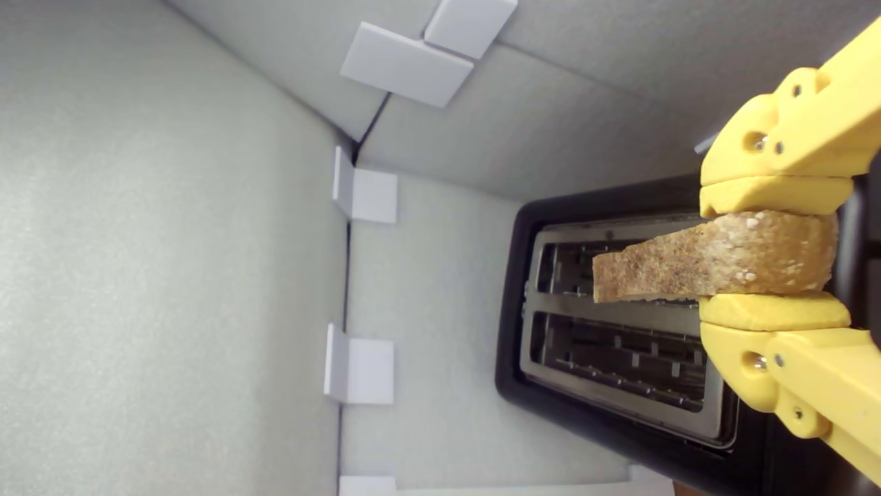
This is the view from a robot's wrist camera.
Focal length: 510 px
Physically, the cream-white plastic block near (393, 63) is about 130mm in length.
